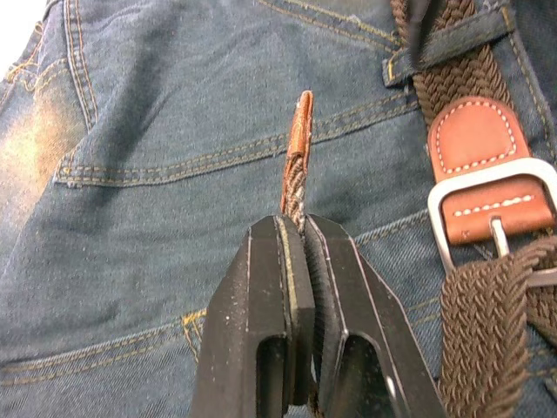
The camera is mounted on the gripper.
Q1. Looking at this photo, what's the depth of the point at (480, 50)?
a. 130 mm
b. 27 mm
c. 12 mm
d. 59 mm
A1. a

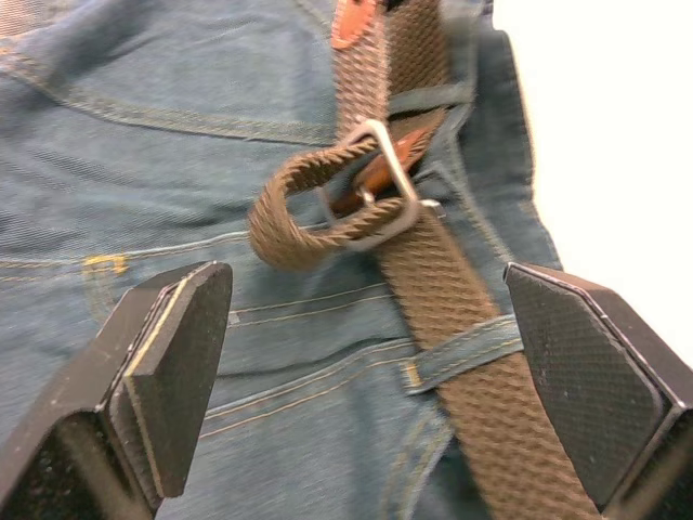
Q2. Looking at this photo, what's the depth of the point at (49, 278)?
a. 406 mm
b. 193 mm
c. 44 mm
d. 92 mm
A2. b

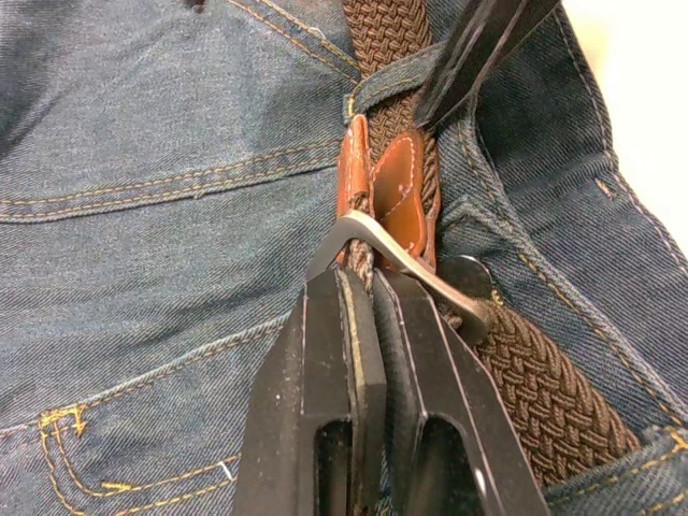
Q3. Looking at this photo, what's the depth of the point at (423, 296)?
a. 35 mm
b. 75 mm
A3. b

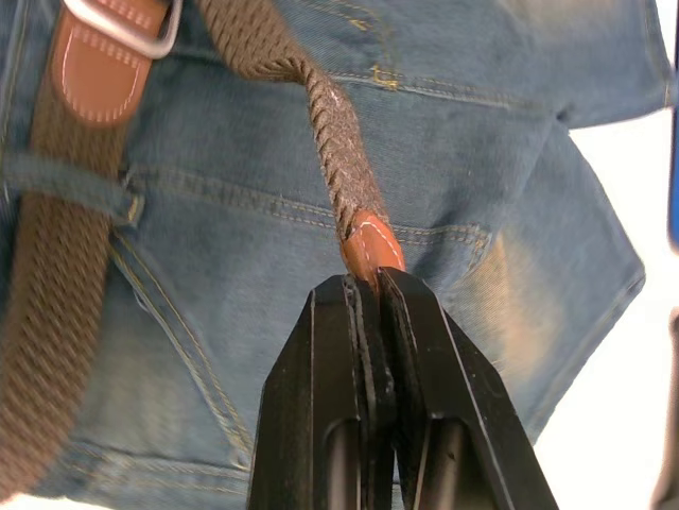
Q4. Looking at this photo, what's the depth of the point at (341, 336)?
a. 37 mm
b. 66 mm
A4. b

